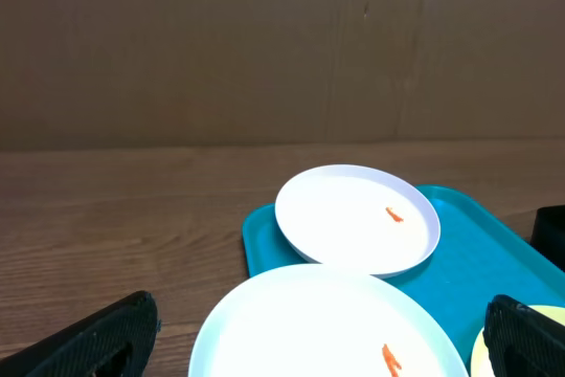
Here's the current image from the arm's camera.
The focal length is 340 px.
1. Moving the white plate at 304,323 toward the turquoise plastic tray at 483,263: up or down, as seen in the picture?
up
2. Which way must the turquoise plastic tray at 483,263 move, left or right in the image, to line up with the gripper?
left
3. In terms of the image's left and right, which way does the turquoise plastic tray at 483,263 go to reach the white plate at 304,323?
left
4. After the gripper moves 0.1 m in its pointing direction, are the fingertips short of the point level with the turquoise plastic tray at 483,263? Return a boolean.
true
